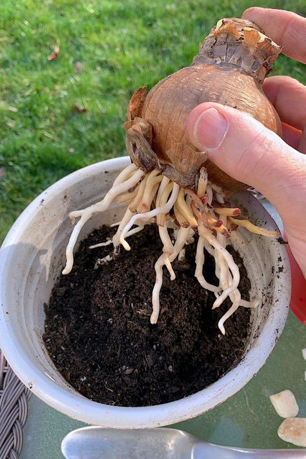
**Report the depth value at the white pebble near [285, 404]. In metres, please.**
0.377 metres

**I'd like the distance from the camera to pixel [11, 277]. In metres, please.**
0.337 metres

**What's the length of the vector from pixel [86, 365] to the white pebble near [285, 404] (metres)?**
0.121 metres

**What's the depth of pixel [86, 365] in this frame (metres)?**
0.342 metres

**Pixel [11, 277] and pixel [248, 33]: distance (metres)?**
0.174 metres

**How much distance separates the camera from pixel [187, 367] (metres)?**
0.344 metres

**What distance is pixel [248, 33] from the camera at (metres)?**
0.329 metres

